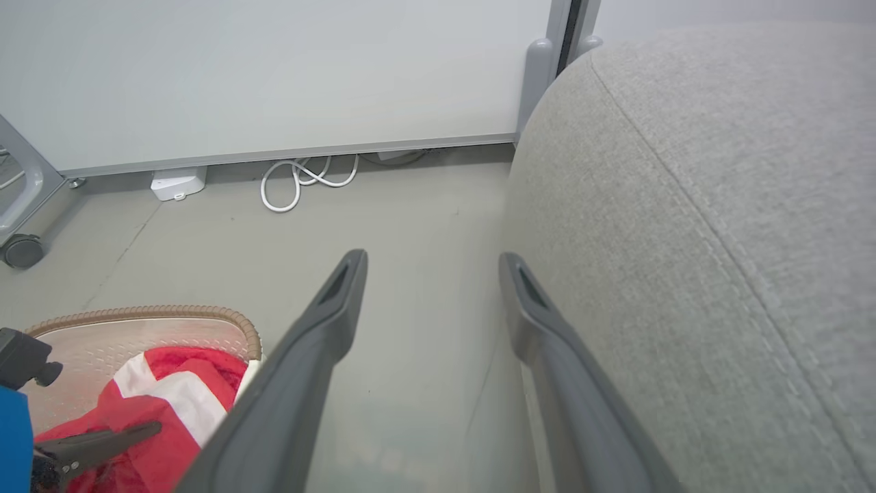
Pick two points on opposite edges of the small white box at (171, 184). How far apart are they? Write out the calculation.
True span ≈ 10.2 cm
Endpoints: (151, 187), (204, 181)
Span in the image = √((204 - 151)² + (187 - 181)²) = 53 px
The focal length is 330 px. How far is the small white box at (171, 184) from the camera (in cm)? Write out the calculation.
Depth = focal length × true span / span in the image = 330 × 10.2 / 53 = 63.5 cm
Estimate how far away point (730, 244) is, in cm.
12.1
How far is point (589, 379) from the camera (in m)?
0.06
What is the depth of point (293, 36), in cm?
48.7
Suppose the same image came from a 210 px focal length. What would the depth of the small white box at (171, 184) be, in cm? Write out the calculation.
Depth = focal length × true span / span in the image = 210 × 10.2 / 53 = 40.4 cm
